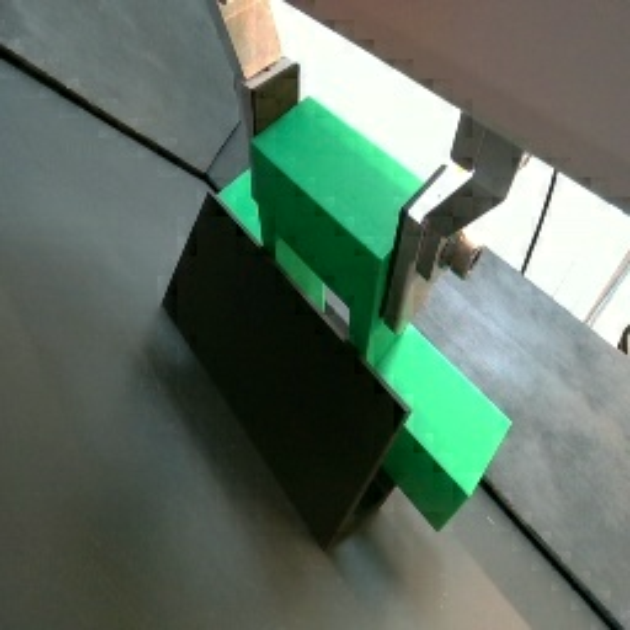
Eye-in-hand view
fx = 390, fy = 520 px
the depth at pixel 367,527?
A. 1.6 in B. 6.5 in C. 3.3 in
B
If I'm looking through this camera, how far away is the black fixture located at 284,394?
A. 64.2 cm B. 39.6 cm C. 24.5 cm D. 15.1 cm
D
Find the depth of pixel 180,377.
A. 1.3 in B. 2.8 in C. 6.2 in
C
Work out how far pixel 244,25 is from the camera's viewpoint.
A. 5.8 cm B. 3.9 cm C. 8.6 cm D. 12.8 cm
D
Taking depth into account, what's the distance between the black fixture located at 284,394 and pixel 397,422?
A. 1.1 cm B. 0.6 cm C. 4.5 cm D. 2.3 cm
C
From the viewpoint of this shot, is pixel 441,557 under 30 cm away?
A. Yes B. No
A
